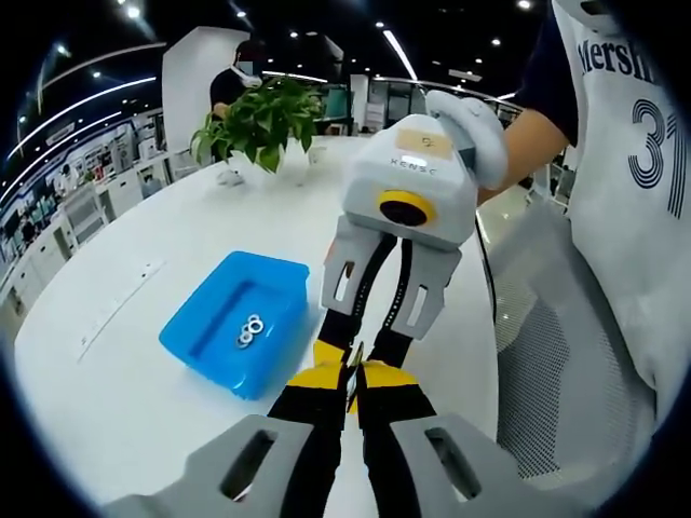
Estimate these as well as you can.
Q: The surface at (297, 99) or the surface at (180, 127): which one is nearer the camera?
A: surface at (297, 99)
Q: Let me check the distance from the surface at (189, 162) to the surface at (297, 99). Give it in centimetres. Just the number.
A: 246.6
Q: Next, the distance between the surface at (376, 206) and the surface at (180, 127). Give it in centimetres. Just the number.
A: 357.2
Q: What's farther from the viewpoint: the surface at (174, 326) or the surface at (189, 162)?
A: surface at (189, 162)
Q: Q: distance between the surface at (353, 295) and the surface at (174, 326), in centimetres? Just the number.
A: 21.0
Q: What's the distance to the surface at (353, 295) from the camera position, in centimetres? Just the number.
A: 14.4
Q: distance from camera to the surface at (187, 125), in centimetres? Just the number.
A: 211.7
